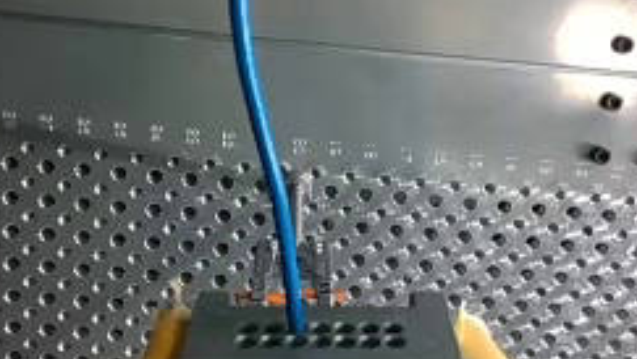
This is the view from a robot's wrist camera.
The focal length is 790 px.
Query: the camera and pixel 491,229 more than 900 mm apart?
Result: No
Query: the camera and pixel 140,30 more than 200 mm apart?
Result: Yes
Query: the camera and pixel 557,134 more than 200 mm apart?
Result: Yes
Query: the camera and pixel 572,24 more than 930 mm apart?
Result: No
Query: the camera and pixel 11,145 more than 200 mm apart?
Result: Yes
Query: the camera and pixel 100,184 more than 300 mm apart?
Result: Yes
